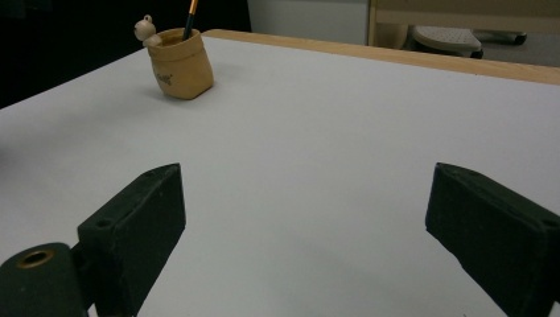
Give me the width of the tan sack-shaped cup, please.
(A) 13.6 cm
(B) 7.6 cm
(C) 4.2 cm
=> B
